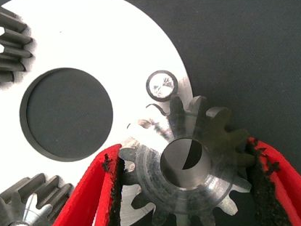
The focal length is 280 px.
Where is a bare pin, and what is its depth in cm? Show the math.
Position in the image: (161, 83)
Edges: (151, 96), (173, 74)
Apparent size = √((173 − 151)² + (96 − 74)²) = 31 px
Real size ≈ 1.4 cm
Depth = focal length × real size ÷ apparent size = 280 × 1.4 ÷ 31 = 12.6 cm
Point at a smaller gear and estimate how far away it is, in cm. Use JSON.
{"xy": [208, 188], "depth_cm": 8.2}
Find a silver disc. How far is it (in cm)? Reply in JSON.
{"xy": [92, 25], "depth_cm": 15.3}
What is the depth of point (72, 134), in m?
0.158
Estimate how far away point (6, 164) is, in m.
0.152
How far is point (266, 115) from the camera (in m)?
0.160
